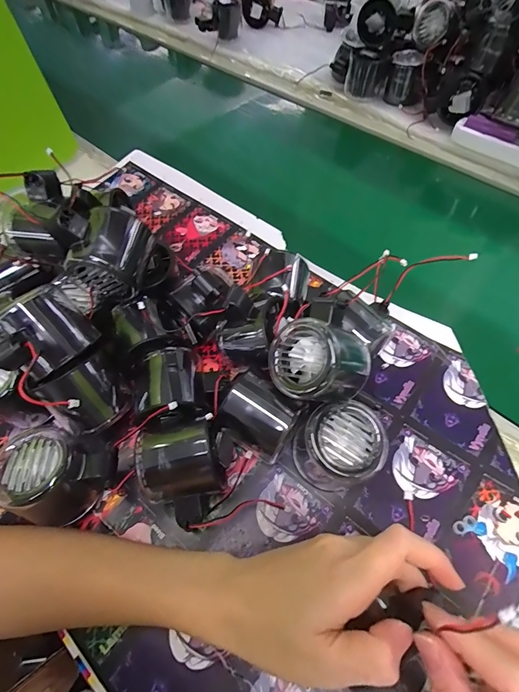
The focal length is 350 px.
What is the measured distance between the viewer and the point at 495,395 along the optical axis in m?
0.748

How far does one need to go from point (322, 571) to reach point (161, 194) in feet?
1.422

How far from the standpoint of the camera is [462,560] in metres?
0.245

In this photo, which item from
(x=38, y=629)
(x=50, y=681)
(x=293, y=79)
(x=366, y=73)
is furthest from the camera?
(x=293, y=79)

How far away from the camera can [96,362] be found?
30.8cm

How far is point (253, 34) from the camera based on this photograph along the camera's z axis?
2.256 feet

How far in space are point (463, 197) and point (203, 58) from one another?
546 mm

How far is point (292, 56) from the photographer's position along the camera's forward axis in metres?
0.694

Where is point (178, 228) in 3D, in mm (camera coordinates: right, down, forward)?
(-96, -140, 415)

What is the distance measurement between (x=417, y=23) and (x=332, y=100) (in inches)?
5.65

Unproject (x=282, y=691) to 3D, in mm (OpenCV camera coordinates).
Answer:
(14, 213, 215)

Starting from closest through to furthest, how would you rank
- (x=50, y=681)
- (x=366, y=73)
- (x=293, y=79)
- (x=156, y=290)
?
(x=156, y=290) < (x=50, y=681) < (x=366, y=73) < (x=293, y=79)

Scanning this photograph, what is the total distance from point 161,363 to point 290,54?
739 mm

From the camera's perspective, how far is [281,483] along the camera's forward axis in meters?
0.278

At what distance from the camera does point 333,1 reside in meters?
0.674

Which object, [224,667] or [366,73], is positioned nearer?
[224,667]

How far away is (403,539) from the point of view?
0.176 meters

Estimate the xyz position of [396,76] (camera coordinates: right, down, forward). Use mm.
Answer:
(206, -405, 527)

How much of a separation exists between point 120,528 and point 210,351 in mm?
163

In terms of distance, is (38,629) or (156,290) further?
(156,290)

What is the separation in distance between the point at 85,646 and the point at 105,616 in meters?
0.057

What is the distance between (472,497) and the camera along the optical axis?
0.264 m
